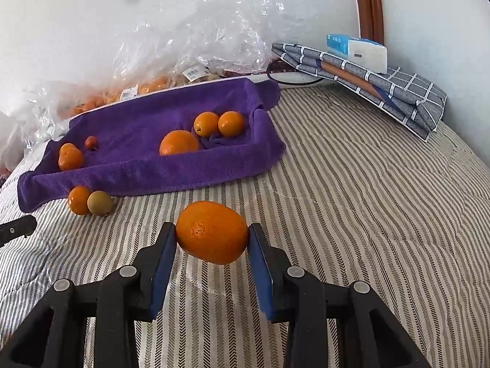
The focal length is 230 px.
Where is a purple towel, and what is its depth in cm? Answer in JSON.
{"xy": [127, 166], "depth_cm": 21.8}
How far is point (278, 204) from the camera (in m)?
0.188
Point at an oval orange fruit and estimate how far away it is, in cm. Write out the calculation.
Location: (206, 123)
Opposite edges: (206, 111), (206, 137)
Size in pixels = 137 - 111 = 26 px
Real size: about 3.3 cm
Depth = focal length * real size / size in pixels = 230 * 3.3 / 26 = 29.2 cm
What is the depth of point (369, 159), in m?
0.203
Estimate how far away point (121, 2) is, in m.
0.409
